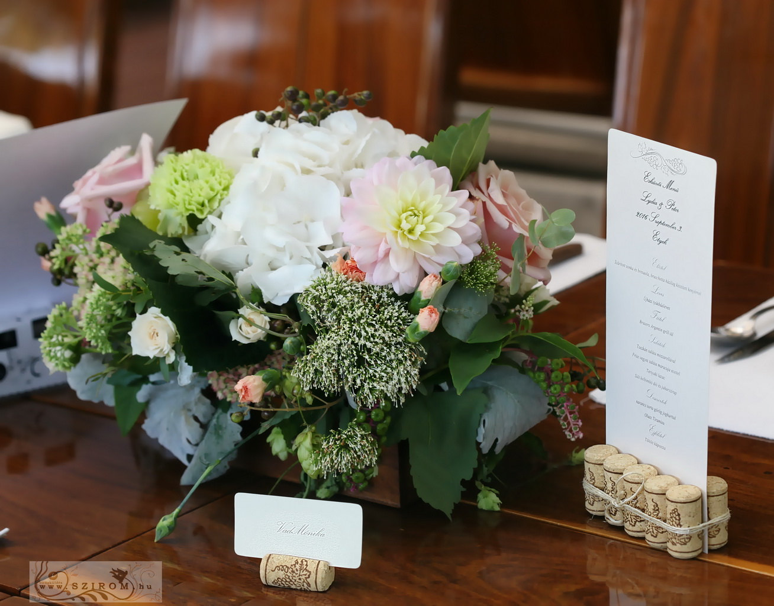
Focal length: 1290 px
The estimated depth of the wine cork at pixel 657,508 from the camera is 783 millimetres.
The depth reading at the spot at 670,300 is 773 millimetres.
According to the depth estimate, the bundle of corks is 784 millimetres from the camera.
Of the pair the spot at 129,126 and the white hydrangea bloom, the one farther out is the spot at 129,126.
